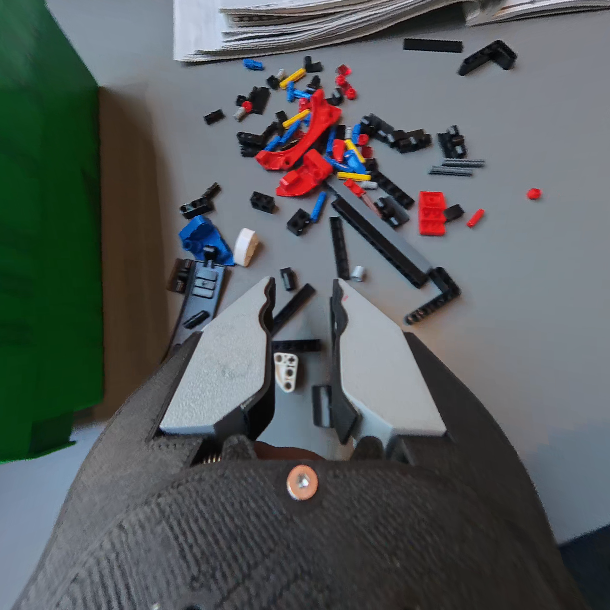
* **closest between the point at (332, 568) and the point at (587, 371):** The point at (332, 568).
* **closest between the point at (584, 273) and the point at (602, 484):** The point at (602, 484).
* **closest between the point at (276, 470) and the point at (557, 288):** The point at (276, 470).
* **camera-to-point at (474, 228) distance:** 7.2 inches.
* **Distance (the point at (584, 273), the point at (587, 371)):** 2.6 inches.
